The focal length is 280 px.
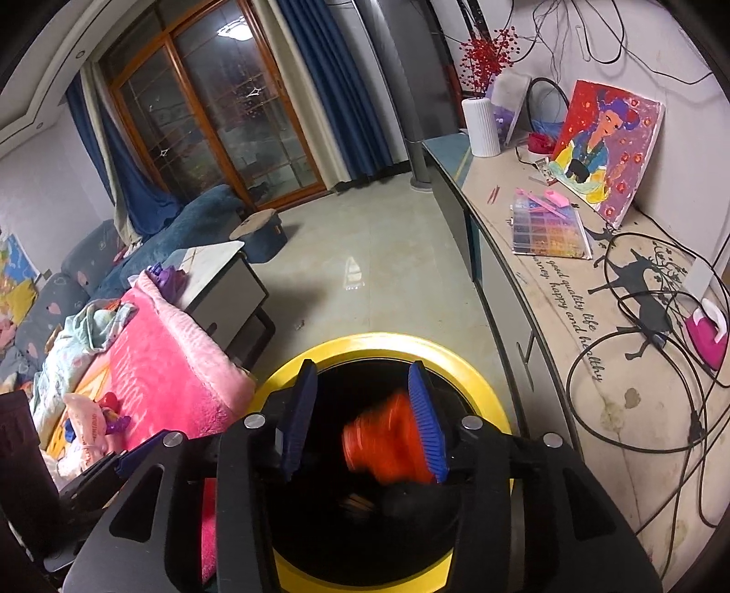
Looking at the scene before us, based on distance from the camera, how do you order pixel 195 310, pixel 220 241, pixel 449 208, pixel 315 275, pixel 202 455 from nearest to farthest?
1. pixel 202 455
2. pixel 195 310
3. pixel 449 208
4. pixel 315 275
5. pixel 220 241

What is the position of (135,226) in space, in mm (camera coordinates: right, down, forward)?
(-2060, -670, 1854)

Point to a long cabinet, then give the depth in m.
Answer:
(570, 283), 0.335 m

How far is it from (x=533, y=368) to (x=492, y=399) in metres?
0.26

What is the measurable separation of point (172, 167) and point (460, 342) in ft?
9.57

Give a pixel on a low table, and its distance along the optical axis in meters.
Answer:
[223,278], 0.876 meters

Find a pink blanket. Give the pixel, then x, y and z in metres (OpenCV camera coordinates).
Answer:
(169,365), at (-0.262, 0.088, 0.305)

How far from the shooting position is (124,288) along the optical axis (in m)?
1.63

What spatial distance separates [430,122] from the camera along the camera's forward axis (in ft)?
4.56

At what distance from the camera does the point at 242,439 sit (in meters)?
0.07

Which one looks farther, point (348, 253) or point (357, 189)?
point (357, 189)

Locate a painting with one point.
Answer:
(607,146)

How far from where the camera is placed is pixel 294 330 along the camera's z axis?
1.15 metres

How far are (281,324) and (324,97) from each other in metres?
1.47

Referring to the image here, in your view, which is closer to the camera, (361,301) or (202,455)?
(202,455)

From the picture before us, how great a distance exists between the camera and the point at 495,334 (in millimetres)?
695

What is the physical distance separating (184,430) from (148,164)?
298.8cm

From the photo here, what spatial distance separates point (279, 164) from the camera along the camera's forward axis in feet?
7.21

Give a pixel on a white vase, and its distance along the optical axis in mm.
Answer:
(481, 125), 685 mm

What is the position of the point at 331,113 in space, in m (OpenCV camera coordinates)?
(-0.207, -1.240, 1.557)

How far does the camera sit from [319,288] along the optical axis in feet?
4.27

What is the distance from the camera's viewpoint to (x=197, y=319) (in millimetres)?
783
